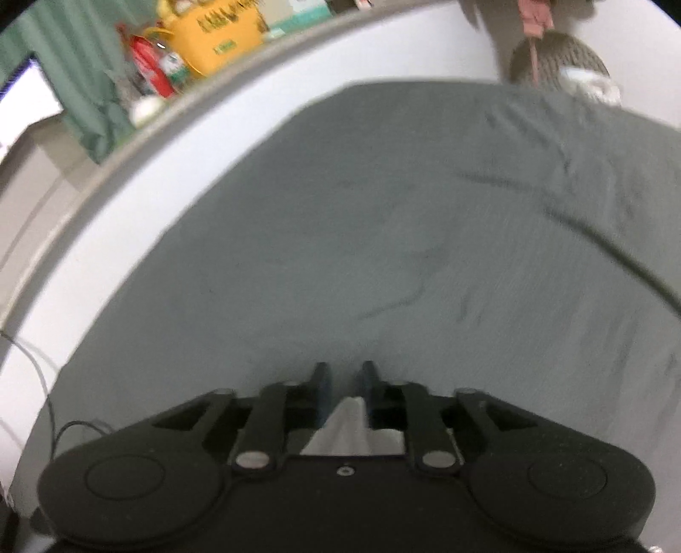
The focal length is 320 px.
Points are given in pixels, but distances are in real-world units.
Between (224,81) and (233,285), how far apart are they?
14.81 inches

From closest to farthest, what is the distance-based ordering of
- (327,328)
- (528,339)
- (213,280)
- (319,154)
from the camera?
(528,339) → (327,328) → (213,280) → (319,154)

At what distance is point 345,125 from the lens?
0.402 metres

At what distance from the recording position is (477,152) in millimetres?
273

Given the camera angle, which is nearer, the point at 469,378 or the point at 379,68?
the point at 469,378

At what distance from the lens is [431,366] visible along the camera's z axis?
0.174 meters

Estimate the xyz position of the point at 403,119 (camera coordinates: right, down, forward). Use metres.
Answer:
(0.072, -0.226, 0.361)

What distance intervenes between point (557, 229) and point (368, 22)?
673 mm

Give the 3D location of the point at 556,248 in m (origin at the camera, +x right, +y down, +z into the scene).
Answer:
(0.146, -0.033, 0.185)

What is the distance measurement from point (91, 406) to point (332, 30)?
751mm

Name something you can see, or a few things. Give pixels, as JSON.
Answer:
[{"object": "yellow box", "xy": [221, 33]}]

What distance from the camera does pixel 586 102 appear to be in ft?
0.893

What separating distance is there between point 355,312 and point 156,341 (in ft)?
0.679

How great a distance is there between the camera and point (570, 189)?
20.8 cm

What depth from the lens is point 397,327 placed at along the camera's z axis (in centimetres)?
19.6

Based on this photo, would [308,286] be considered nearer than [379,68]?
Yes

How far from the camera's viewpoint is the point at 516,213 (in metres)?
0.215

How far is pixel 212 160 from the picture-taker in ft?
1.489
